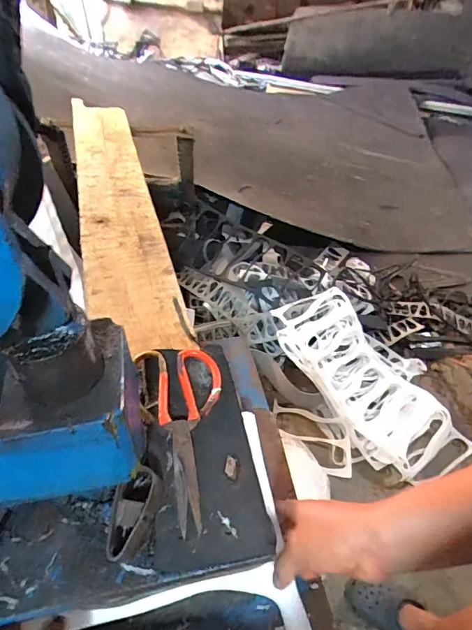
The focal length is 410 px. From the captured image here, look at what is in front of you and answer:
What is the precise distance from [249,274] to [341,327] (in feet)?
1.319

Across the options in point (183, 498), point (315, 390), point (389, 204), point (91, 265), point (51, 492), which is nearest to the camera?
point (51, 492)

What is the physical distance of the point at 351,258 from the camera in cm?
179.2

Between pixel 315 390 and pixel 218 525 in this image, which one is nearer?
pixel 218 525

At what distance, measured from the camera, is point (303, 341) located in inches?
56.75

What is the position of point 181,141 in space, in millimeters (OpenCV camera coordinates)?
(-198, -626, 1478)

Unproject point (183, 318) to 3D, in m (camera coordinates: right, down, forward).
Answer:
(-0.094, 0.006, 0.741)

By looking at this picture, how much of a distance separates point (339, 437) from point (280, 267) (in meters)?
0.681

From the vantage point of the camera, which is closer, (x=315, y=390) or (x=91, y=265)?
(x=91, y=265)

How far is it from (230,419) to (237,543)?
126 mm

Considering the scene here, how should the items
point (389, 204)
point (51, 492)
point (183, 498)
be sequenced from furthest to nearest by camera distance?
point (389, 204) > point (183, 498) > point (51, 492)

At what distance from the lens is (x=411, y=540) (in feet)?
1.092

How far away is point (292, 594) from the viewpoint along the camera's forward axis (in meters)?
0.411

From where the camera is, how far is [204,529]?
37.7 cm

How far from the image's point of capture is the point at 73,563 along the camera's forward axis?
370 mm

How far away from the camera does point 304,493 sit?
103.4 centimetres

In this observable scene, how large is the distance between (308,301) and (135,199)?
2.532 ft

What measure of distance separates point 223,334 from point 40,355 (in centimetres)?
128.1

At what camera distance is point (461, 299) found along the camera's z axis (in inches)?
66.25

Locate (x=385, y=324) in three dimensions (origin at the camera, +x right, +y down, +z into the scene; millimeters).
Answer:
(599, 38, 1639)

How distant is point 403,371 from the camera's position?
1.525 metres

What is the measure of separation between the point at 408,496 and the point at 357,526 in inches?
2.04

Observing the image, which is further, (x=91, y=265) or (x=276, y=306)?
(x=276, y=306)
